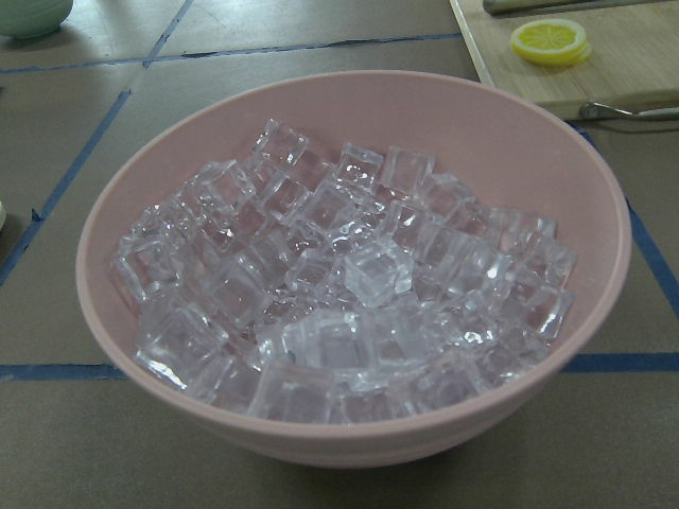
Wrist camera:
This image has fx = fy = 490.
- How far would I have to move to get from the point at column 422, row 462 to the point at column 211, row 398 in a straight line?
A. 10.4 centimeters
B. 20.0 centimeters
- A
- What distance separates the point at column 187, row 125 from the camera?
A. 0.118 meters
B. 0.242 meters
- B
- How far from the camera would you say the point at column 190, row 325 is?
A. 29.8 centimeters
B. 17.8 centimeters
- B
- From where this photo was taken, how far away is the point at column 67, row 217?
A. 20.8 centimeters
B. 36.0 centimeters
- B
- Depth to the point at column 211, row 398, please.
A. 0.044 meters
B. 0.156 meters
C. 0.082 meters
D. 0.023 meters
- B
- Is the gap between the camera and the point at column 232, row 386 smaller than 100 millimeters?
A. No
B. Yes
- A
